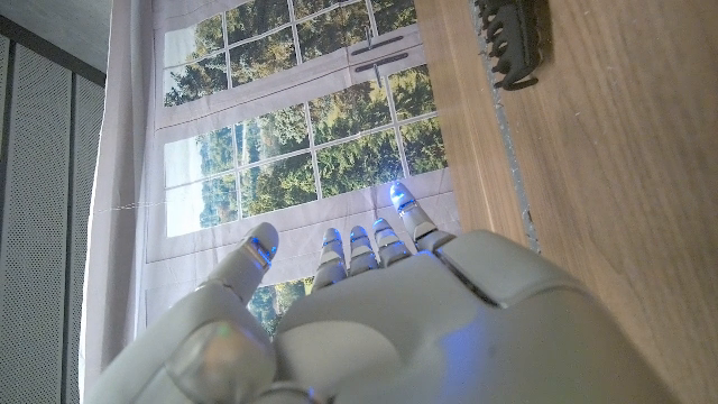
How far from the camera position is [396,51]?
1.880 feet

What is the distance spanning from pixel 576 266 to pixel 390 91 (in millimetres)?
475

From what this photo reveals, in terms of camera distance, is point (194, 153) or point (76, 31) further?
point (76, 31)

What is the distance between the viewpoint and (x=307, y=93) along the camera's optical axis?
0.601m

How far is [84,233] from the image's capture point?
1068mm

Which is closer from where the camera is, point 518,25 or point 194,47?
point 518,25

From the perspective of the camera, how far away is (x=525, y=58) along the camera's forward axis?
0.174m

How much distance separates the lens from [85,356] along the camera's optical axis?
0.553 m

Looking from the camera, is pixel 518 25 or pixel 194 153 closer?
pixel 518 25

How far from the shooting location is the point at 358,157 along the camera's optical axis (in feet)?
1.813

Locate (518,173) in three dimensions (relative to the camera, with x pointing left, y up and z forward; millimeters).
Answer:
(-162, 31, 246)

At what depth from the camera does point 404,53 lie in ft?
1.865

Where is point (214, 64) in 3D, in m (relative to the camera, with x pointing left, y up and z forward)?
(0.370, 0.351, 0.669)

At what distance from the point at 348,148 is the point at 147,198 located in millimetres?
513

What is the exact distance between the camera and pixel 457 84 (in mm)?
377

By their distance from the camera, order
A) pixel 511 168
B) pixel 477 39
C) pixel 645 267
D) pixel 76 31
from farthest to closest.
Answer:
pixel 76 31 → pixel 477 39 → pixel 511 168 → pixel 645 267

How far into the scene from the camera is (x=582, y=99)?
156 mm

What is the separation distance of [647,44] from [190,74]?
84.6cm

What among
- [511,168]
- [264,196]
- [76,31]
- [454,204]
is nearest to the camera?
[511,168]

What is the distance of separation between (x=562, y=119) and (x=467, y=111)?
19.4 cm

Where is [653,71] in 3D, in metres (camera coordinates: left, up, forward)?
(-0.137, 0.057, 0.115)

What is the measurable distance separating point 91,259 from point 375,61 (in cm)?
78.8

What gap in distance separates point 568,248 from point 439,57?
0.374 metres
